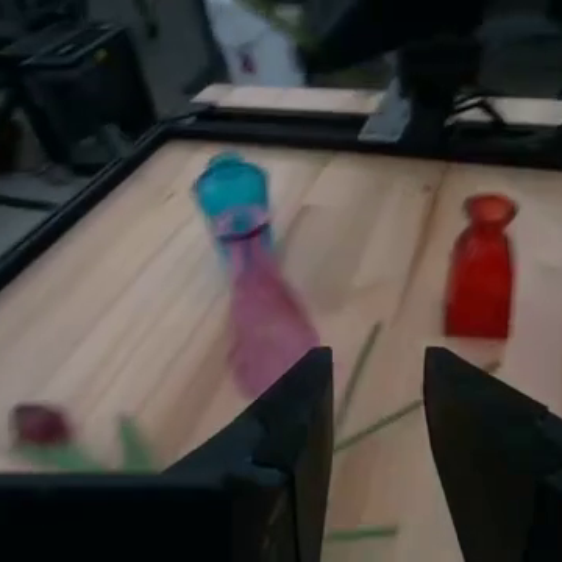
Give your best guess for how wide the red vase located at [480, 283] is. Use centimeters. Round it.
4 cm.
